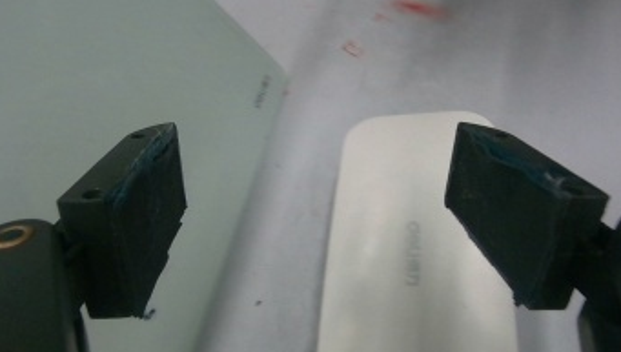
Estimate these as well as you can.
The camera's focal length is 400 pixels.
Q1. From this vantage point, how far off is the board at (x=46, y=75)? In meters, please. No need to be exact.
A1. 0.13 m

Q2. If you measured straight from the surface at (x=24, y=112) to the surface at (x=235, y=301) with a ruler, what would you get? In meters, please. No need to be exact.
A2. 0.11 m

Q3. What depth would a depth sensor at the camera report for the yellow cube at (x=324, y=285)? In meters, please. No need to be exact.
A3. I'd need a view that shows the yellow cube, and this one doesn't.

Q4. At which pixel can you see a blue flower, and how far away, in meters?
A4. I don't see the blue flower anywhere in the frame.

